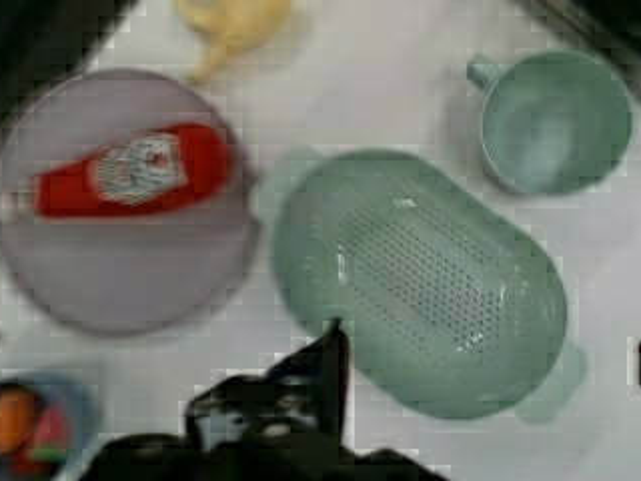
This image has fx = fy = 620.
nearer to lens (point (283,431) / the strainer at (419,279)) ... Point (283,431)
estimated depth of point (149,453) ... 3.8 in
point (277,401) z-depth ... 4.5 in
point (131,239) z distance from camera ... 22.7 in
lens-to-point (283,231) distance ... 21.0 in
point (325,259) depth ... 21.3 in
